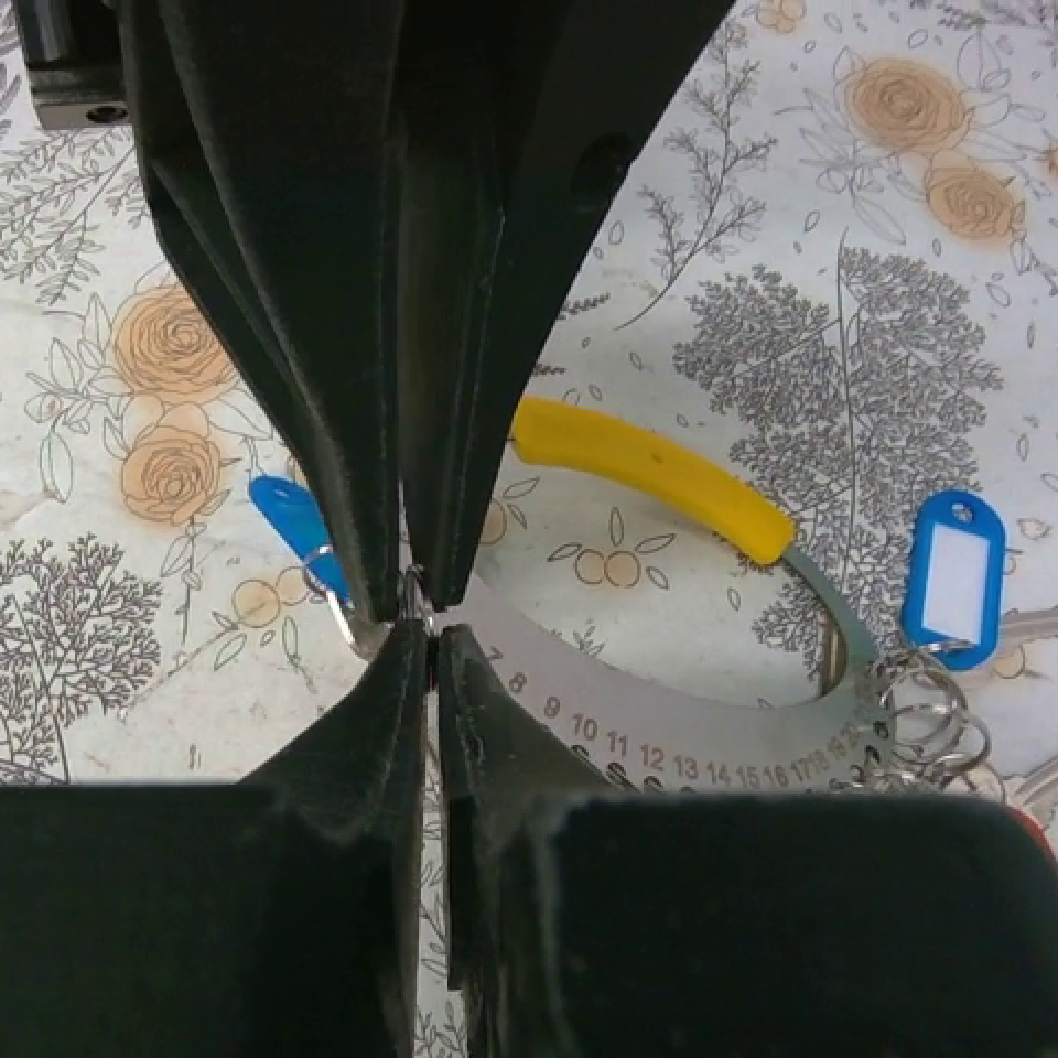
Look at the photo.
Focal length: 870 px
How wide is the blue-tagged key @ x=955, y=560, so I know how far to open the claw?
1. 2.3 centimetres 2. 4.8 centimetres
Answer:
1. 2.3 centimetres
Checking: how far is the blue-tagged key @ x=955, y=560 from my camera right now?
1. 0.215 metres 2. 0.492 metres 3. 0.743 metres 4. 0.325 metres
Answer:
1. 0.215 metres
